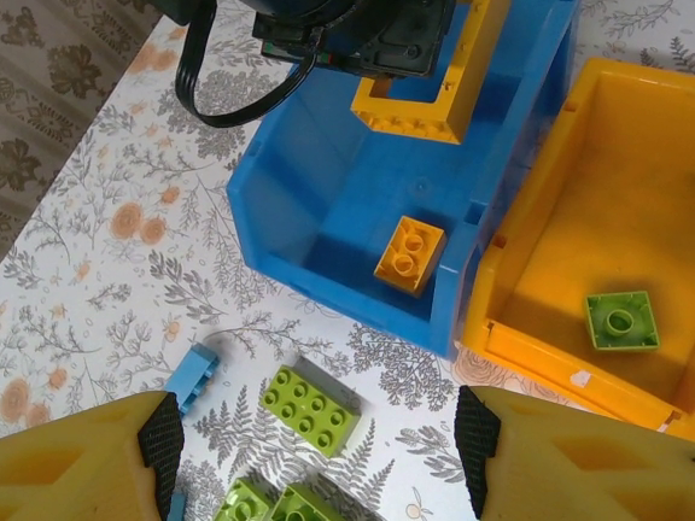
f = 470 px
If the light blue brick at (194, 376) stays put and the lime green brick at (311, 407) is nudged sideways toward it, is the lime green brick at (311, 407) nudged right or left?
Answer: left
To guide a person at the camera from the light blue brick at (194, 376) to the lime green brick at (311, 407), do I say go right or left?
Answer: right
